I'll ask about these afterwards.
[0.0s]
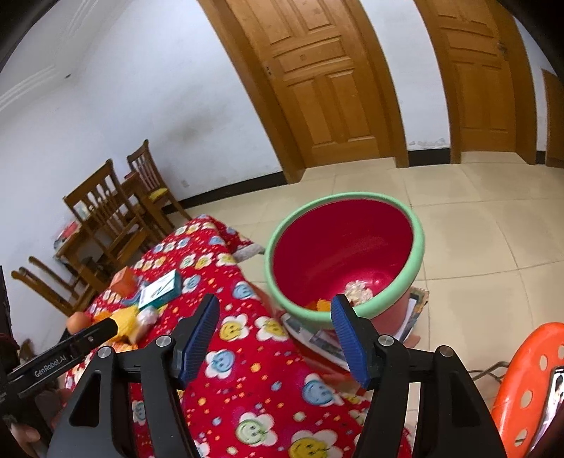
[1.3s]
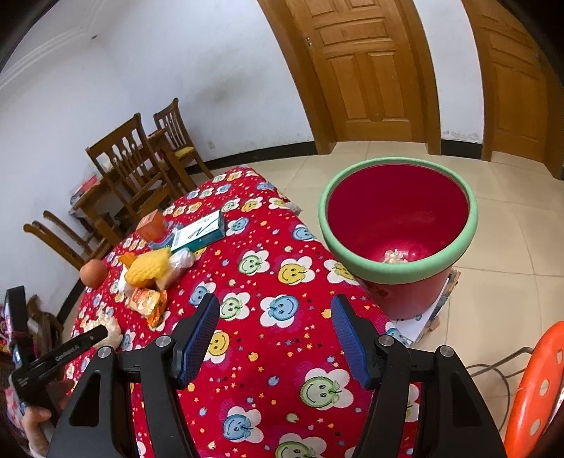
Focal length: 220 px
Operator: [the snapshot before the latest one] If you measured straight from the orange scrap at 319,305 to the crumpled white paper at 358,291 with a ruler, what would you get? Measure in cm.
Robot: 9.4cm
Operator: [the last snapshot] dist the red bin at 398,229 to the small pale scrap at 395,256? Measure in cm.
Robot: 6.2cm
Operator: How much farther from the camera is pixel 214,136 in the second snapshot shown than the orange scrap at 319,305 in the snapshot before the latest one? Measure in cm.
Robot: 149.7cm
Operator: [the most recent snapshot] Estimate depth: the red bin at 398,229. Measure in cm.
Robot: 43.9cm
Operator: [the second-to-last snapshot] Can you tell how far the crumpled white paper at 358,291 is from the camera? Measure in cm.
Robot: 45.9cm
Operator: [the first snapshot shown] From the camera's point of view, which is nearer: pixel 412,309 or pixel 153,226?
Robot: pixel 412,309
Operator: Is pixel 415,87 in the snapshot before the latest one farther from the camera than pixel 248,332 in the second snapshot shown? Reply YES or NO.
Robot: YES
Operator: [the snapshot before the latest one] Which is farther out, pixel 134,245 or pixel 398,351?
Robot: pixel 134,245
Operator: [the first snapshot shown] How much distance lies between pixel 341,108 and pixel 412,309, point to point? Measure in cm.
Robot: 151.7cm
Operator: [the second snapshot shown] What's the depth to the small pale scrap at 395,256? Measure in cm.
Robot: 44.0cm
